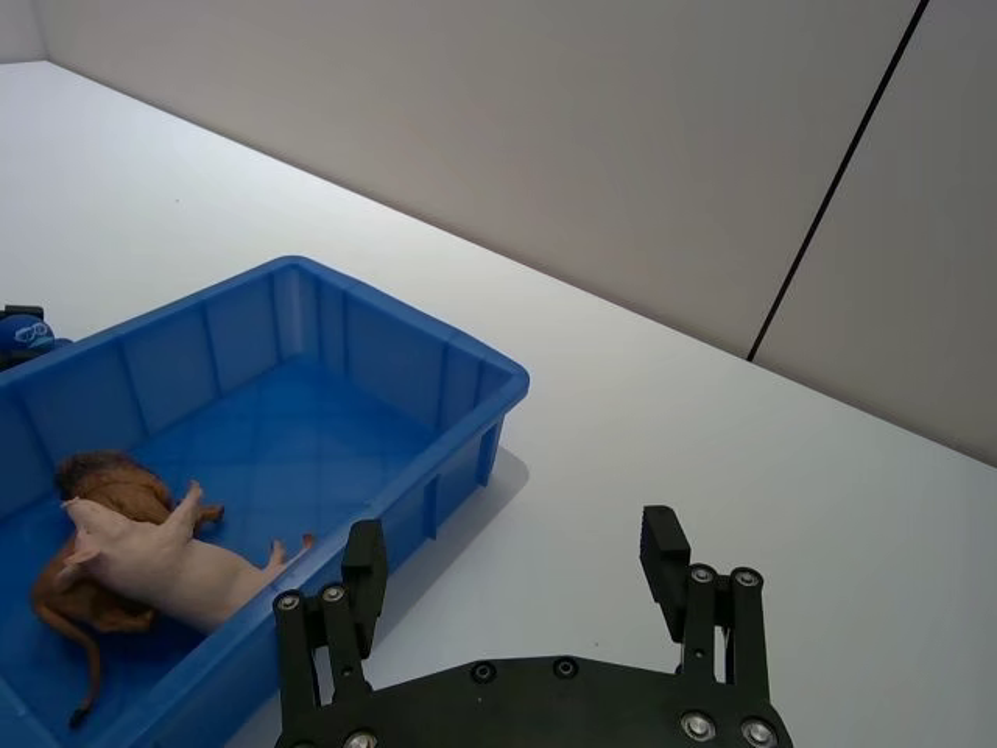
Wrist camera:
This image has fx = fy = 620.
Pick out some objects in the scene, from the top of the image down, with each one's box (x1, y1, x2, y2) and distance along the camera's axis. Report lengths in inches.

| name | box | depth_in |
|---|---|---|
| blue plastic bin | [0, 257, 528, 748] | 14.8 |
| brown toy lion | [31, 450, 224, 728] | 10.5 |
| pink toy pig | [58, 483, 298, 633] | 9.3 |

